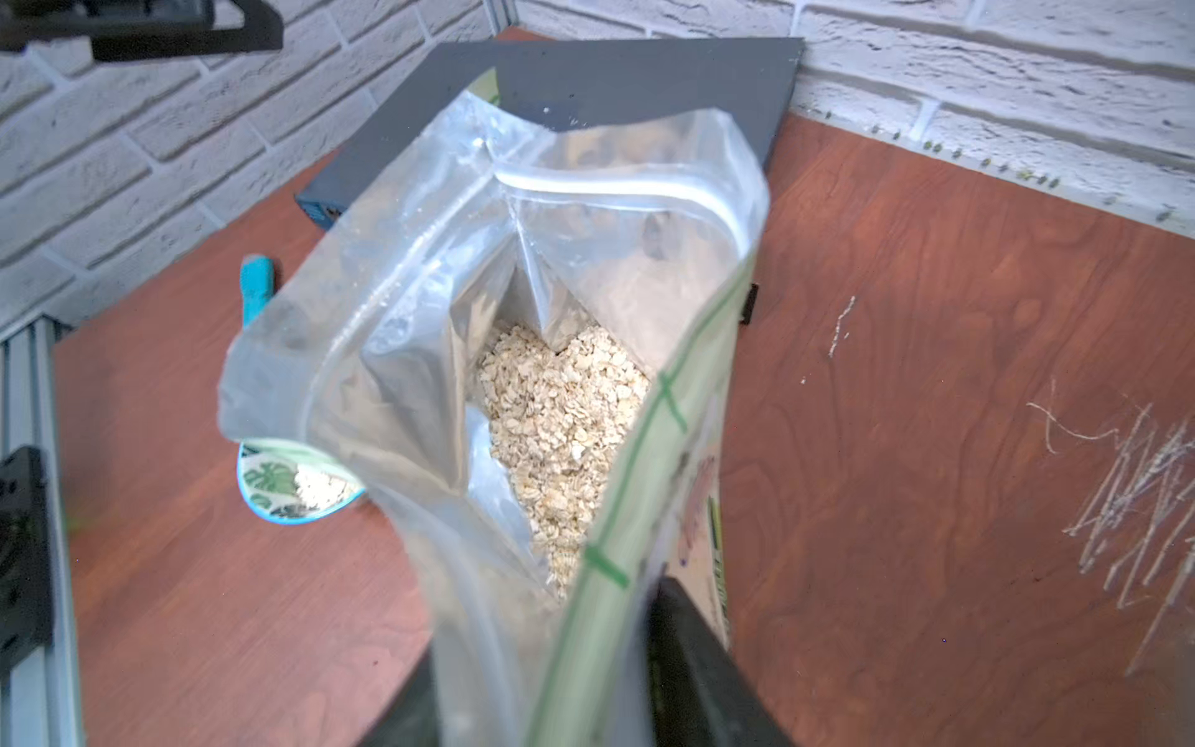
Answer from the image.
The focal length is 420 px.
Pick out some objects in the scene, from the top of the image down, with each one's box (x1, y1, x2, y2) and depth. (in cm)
- dark gray flat box: [296, 38, 804, 228], 45.1 cm
- blue scoop: [237, 255, 364, 525], 27.1 cm

